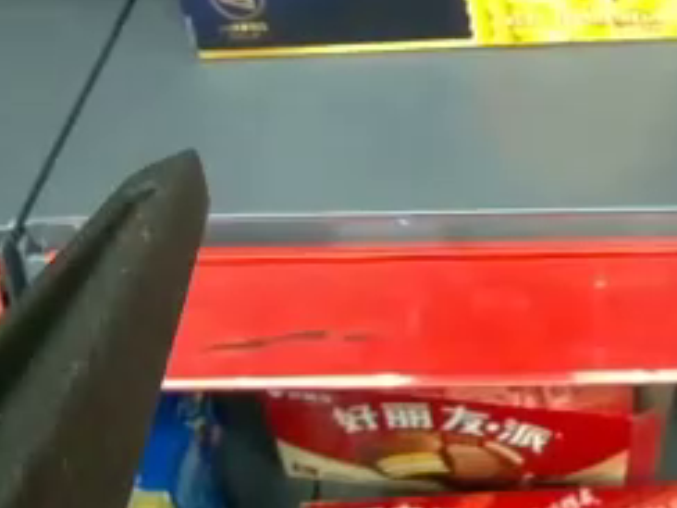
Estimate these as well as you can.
<question>Could you work out the distance between the spot at pixel 367,34 and the spot at pixel 203,101 (millimeters)?</question>
<answer>About 56 millimetres</answer>
<question>Could you work out the distance between the spot at pixel 245,298 and the spot at pixel 375,342 (millimeters)?</question>
<answer>About 37 millimetres</answer>
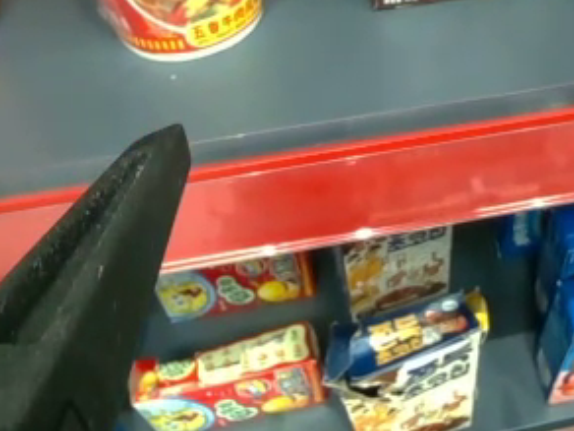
<question>Could you work out the distance between the spot at pixel 417,134 and the spot at pixel 547,284 (millimeters)?</question>
<answer>About 413 millimetres</answer>
<question>Could you work out the distance between the spot at pixel 388,142 and the spot at pixel 14,172 (millimeters)?</question>
<answer>About 135 millimetres</answer>
